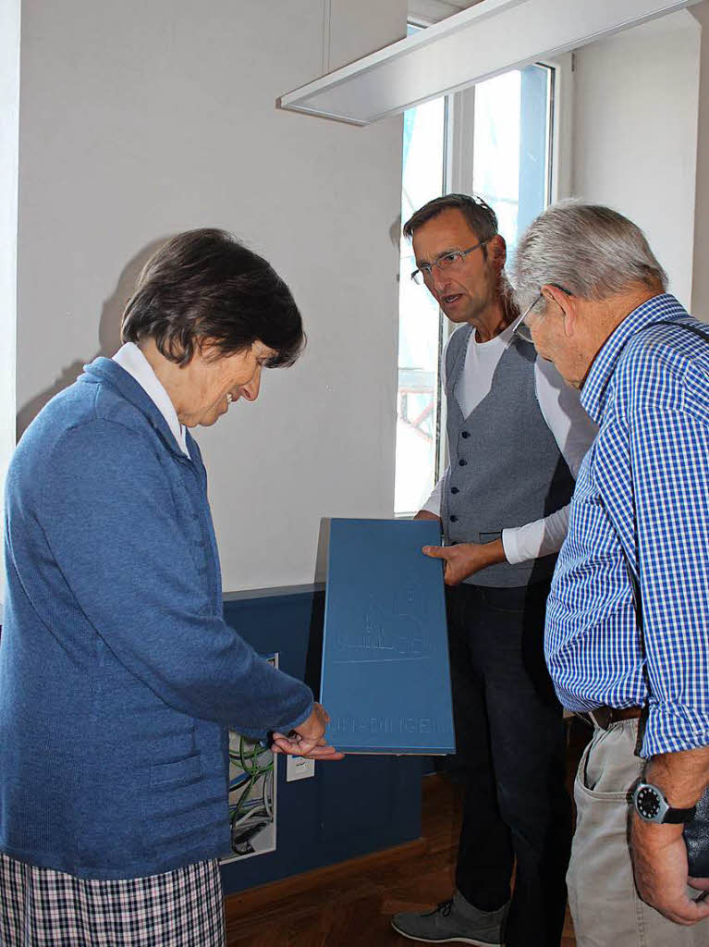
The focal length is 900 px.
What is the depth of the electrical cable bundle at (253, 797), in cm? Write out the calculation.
Edges: (244, 738), (244, 858)
Physical span ≈ 32.8 cm
Span in the image = 858 − 738 = 120 px
Depth = focal length × physical span / span in the image = 900 × 32.8 / 120 = 246.0 cm
